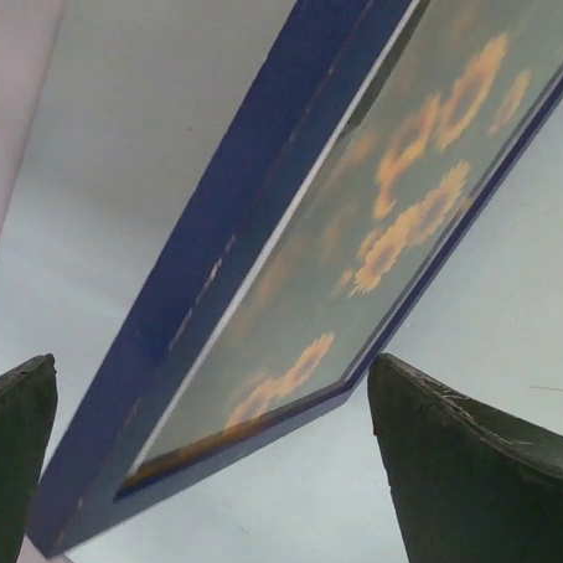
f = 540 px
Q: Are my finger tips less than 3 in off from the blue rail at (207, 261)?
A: yes
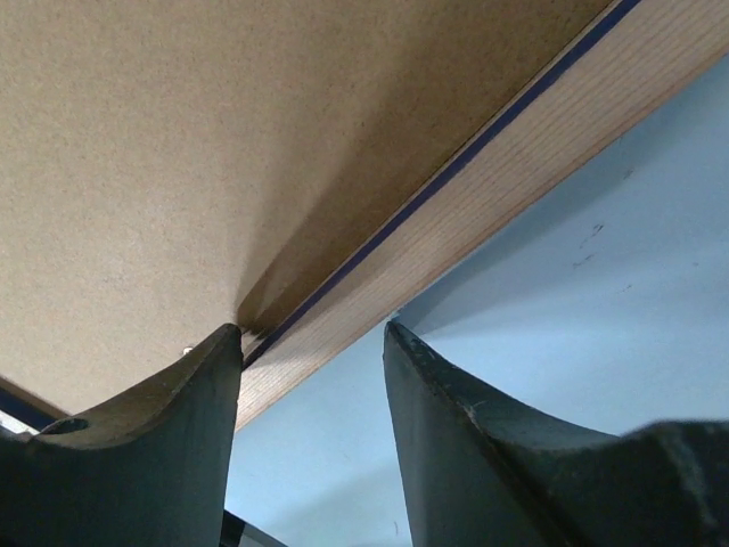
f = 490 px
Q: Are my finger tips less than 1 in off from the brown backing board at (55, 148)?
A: no
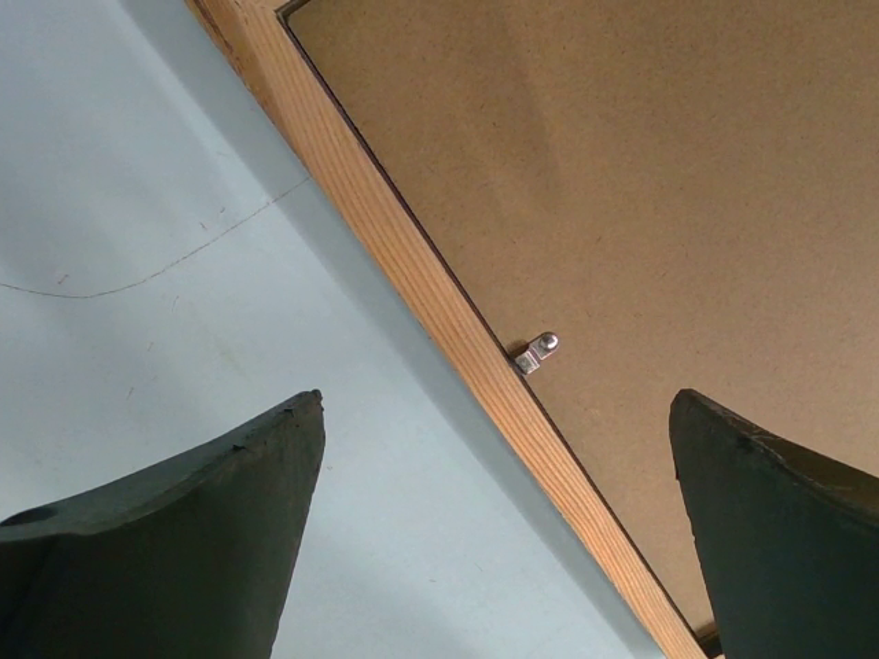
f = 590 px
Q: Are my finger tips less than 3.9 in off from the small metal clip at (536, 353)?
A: yes
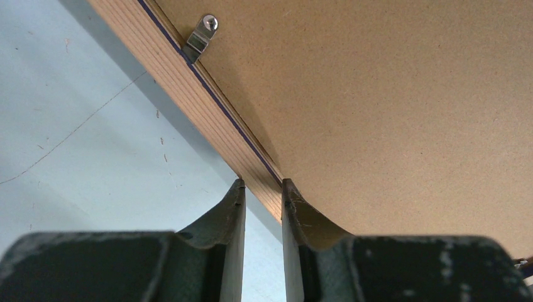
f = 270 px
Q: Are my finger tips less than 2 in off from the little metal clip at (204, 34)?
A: no
